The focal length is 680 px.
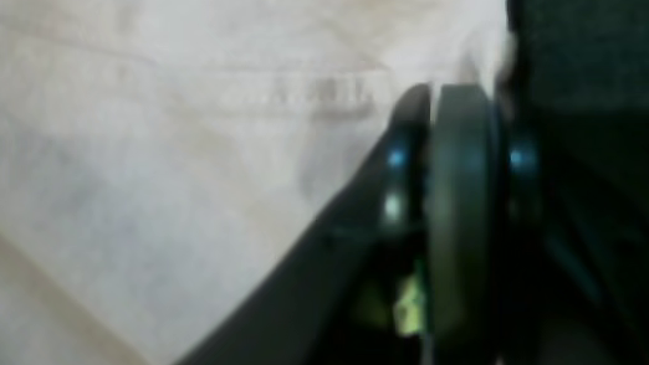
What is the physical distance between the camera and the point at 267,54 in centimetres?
13.7

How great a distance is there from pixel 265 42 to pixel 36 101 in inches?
1.99

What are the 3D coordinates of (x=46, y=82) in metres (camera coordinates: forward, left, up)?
(0.154, 0.054, 0.020)

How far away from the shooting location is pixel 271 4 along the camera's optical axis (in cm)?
13.6

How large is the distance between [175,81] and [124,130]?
0.016 metres

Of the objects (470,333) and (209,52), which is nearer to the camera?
(470,333)

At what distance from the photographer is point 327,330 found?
71mm

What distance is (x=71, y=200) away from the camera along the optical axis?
0.516ft

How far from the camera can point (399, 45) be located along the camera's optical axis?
0.126 metres

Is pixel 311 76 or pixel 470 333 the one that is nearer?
pixel 470 333

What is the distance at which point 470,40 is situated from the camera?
0.123 m

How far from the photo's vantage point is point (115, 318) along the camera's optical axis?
0.160 m

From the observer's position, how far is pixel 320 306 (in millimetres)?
75

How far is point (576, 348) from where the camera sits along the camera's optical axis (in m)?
0.077

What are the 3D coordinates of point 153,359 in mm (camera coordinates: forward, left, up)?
(158, 35, -38)

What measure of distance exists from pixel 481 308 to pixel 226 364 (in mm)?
35

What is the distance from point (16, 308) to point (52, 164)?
0.115ft

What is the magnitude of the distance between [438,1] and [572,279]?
0.067m

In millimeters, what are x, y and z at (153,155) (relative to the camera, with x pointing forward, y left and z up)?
(150, 33, 5)
